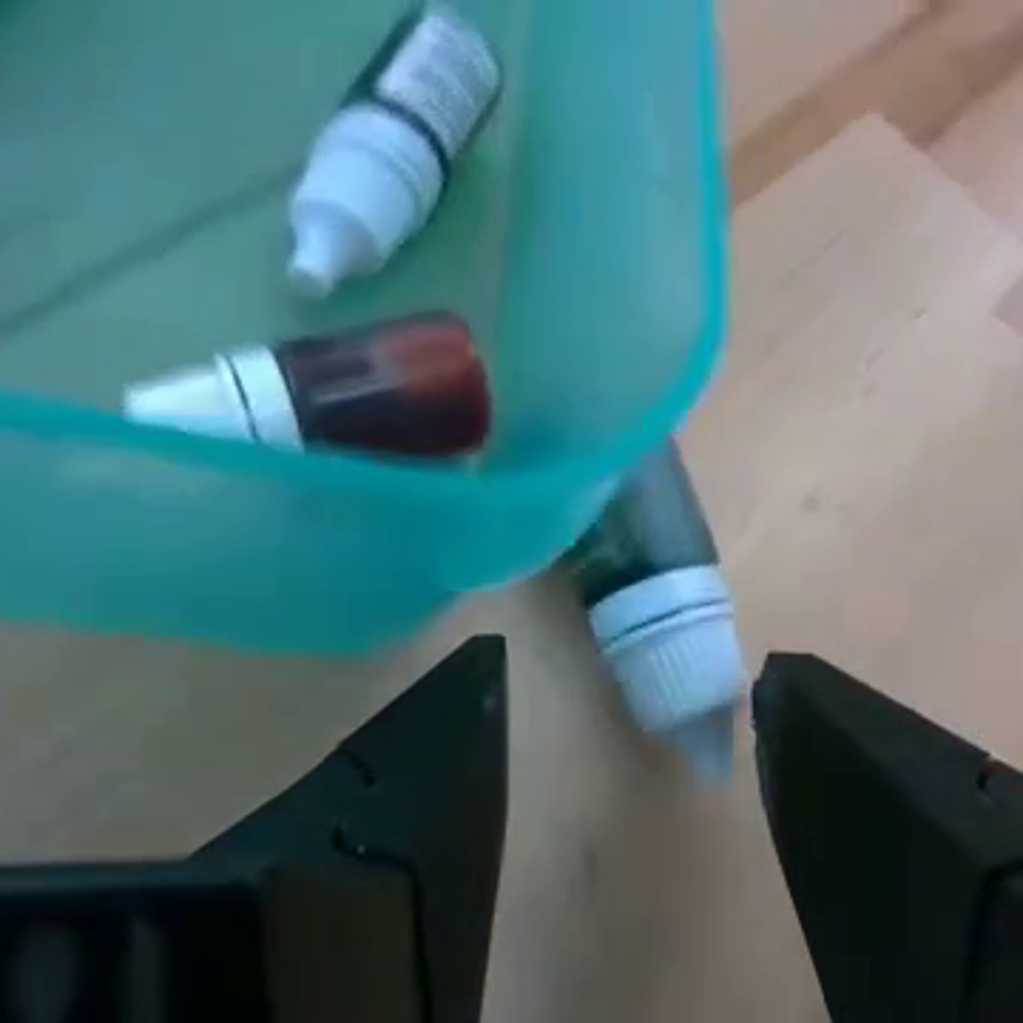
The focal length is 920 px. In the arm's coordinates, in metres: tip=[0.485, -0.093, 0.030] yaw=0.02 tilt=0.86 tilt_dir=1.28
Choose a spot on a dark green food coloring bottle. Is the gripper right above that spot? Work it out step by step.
Dark green food coloring bottle: pixel (655, 581)
Spot straight below the gripper: (640, 683)
Offset right in the picture ≈ 0.000 m
Offset up in the picture ≈ 0.012 m
Picture right, in the arm's axes = (cos(yaw), sin(yaw)) = (cos(0.02), sin(0.02)) = (1.000, 0.020)
Picture up, in the arm's axes = (-sin(yaw), cos(yaw)) = (-0.020, 1.000)
Move = offset right * picture right + offset up * picture up = 0.000 * (1.000, 0.020) + 0.012 * (-0.020, 1.000) = (0.000, 0.012) m
Target = tip + move = (0.485, -0.093) + (0.000, 0.012) = (0.485, -0.081) m
Distance to move = sqrt(0.000^2 + 0.012^2) = 0.012 m
Lined up (within 0.02 m)? 0.012 < 0.02, so yes
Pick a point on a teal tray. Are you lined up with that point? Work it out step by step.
Teal tray: pixel (214, 541)
Spot straight below the gripper: (640, 683)
Offset right in the picture ≈ -0.049 m
Offset up in the picture ≈ 0.002 m
Picture right, in the arm's axes = (cos(yaw), sin(yaw)) = (cos(0.02), sin(0.02)) = (1.000, 0.020)
Picture up, in the arm's axes = (-sin(yaw), cos(yaw)) = (-0.020, 1.000)
Move = offset right * picture right + offset up * picture up = -0.049 * (1.000, 0.020) + 0.002 * (-0.020, 1.000) = (-0.049, 0.001) m
Target = tip + move = (0.485, -0.093) + (-0.049, 0.001) = (0.436, -0.092) m
Distance to move = sqrt((-0.049)^2 + 0.001^2) = 0.049 m
Lined up (within 0.02 m)? 0.049 >= 0.02, so no
